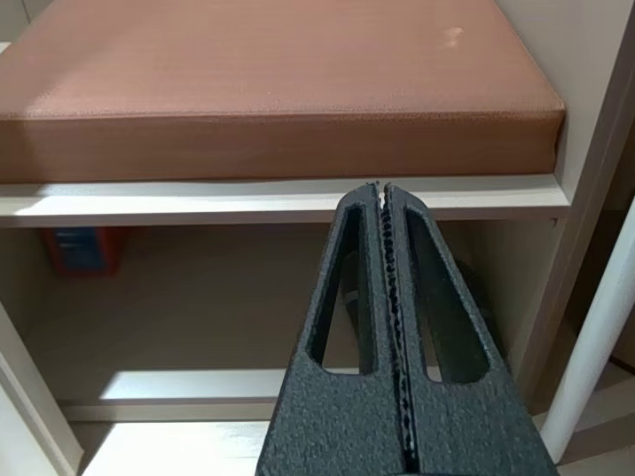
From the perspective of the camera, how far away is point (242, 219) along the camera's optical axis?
2.068 ft

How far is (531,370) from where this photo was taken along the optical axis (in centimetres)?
80.7

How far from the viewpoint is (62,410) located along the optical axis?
88.0cm

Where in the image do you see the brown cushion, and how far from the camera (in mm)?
(261, 72), 669 mm

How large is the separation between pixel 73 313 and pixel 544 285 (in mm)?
775

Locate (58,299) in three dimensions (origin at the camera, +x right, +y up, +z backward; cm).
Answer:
(-46.5, -11.1, -102.3)

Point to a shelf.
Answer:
[252,199]

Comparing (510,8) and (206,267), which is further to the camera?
(206,267)

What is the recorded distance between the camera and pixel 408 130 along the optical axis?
61.9 centimetres

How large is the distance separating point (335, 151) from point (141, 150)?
21.7 cm

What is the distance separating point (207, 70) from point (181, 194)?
156 mm

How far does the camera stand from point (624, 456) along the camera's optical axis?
838 millimetres

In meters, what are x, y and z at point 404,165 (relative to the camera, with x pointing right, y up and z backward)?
(0.100, 0.083, -0.648)

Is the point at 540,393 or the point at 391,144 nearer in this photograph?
the point at 391,144

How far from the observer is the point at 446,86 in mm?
633

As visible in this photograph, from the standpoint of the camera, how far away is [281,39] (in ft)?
2.43

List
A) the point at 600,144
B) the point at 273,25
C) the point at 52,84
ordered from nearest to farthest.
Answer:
the point at 600,144
the point at 52,84
the point at 273,25

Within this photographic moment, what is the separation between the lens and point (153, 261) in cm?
108.6

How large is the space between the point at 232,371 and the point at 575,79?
63.5cm
